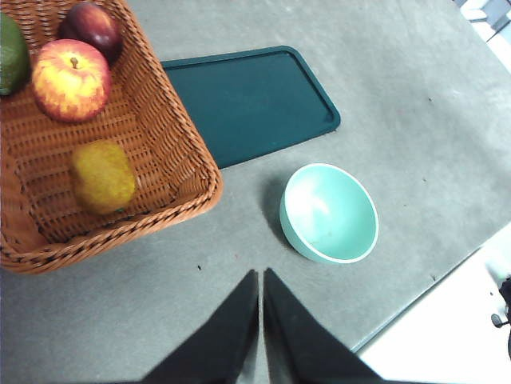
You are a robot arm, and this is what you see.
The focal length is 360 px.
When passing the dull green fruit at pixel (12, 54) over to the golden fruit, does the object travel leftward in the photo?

No.

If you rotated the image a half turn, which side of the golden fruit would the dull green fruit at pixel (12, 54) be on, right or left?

Right.

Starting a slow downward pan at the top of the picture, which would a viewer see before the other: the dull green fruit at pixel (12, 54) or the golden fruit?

The dull green fruit.

